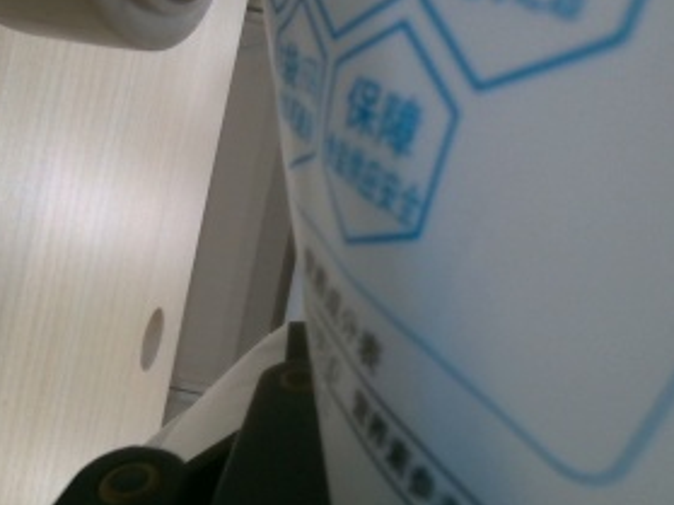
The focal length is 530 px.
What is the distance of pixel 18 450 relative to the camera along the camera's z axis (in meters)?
0.25

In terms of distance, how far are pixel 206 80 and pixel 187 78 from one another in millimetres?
54

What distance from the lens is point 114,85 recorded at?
259 millimetres

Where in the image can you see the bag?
[588,211]

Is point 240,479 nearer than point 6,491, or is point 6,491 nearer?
point 240,479

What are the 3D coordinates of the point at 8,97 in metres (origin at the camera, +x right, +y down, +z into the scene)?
(-0.114, -0.054, 0.179)

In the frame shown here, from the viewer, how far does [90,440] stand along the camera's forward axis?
13.87 inches

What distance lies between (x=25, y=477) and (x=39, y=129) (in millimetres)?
182

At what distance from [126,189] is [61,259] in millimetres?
72

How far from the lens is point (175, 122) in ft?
1.20

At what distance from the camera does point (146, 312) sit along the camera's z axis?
1.358ft

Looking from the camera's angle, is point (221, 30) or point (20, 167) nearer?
point (20, 167)

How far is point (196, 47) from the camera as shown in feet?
1.22

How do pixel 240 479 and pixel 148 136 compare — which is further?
pixel 148 136

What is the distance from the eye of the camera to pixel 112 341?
0.35m

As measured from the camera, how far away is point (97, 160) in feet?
0.85

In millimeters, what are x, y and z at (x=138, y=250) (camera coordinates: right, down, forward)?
(-137, -2, 359)

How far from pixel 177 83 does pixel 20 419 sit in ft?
0.74
